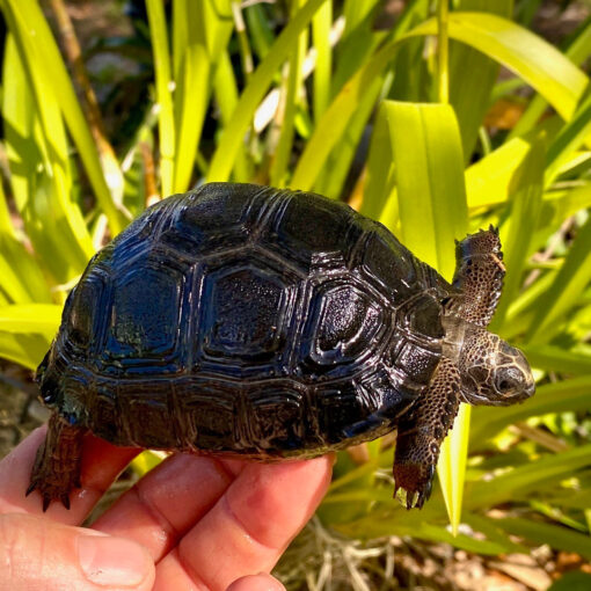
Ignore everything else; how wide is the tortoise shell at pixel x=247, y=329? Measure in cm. Around 6.9 centimeters
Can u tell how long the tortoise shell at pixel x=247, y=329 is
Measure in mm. Around 98 millimeters
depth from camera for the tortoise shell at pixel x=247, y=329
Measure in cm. Around 25.1 centimeters
